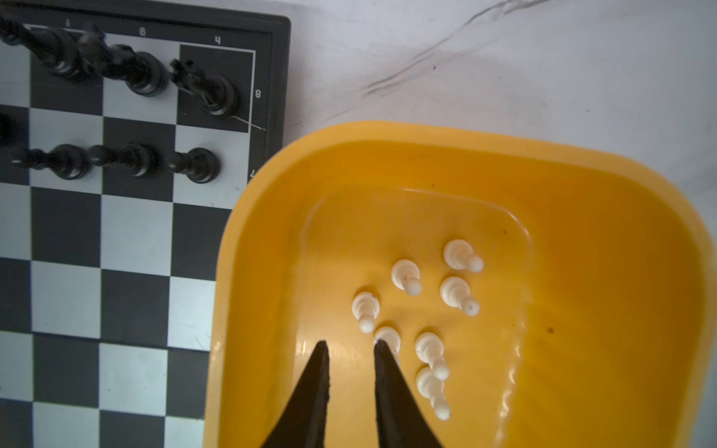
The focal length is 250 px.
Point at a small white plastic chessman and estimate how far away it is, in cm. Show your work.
Position in the image: (456, 296)
Opposite edges: (447, 278), (467, 315)
Apparent size = √((467 − 447)² + (315 − 278)²) = 42 px
Actual size ≈ 2.1 cm
Depth = focal length × actual size / apparent size = 250 × 2.1 / 42 = 12.5 cm
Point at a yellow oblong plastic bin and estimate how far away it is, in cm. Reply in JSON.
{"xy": [579, 358], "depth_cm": 11.7}
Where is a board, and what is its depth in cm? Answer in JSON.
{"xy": [110, 240], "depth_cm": 12.6}
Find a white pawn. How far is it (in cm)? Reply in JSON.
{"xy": [429, 385], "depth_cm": 14.1}
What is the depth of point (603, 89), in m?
0.137
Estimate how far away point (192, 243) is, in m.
0.126
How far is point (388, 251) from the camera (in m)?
0.142
